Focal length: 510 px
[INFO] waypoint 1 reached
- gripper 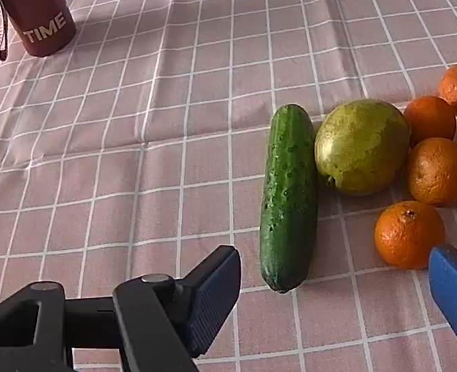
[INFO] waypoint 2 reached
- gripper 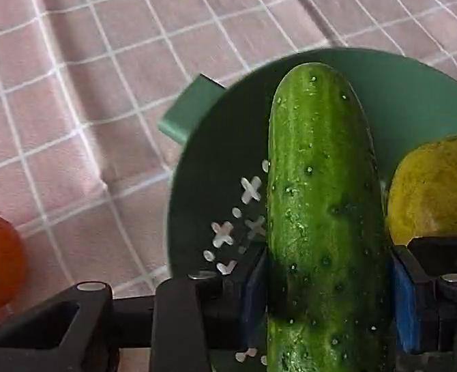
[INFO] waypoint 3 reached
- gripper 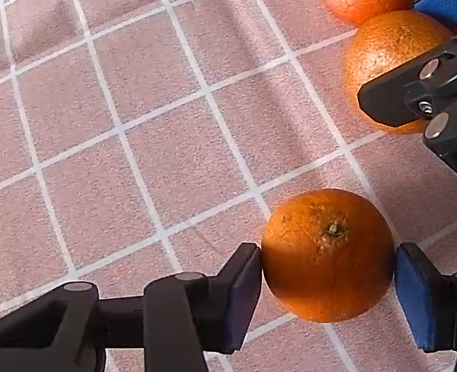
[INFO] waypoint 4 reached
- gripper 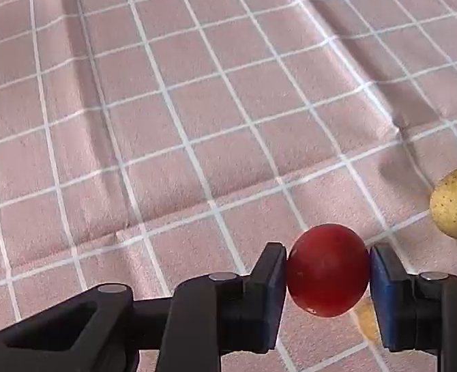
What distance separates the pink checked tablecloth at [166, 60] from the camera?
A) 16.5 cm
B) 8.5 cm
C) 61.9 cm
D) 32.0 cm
D)
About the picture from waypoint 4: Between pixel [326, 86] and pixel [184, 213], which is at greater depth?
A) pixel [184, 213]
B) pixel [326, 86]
B)
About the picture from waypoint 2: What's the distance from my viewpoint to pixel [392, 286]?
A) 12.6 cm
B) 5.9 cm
A)
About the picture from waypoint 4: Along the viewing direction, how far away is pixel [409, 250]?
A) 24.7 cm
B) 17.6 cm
A)
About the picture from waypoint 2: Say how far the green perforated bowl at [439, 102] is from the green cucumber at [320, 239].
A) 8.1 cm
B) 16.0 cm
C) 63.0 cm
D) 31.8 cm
B)
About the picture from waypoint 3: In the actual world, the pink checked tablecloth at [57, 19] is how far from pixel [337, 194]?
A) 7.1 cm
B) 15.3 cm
B)
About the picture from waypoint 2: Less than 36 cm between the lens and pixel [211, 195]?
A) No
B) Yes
B)
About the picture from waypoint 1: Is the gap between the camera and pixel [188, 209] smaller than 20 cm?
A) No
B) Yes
A)
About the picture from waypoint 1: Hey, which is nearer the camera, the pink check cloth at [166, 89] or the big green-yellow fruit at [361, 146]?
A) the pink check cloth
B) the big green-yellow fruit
B)
